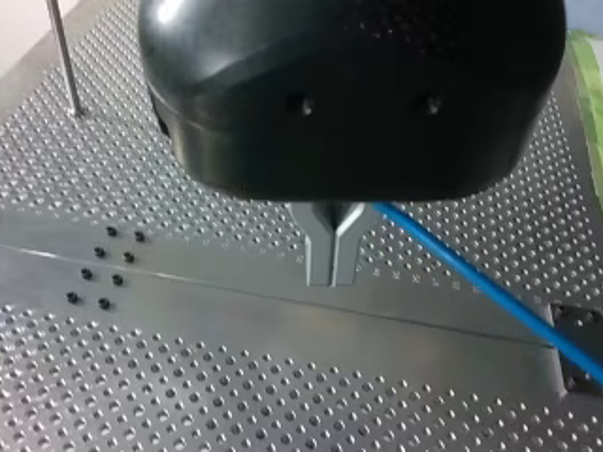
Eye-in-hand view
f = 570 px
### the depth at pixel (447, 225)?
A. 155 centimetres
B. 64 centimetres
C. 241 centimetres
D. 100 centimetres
B

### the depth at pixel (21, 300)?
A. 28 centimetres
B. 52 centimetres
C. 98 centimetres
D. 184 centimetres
B

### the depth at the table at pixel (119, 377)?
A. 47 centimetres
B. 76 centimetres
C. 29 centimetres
A

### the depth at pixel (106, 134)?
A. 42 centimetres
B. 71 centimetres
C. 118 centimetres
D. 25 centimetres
B

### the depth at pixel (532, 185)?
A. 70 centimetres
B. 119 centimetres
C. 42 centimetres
A

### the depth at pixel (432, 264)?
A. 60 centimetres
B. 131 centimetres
A

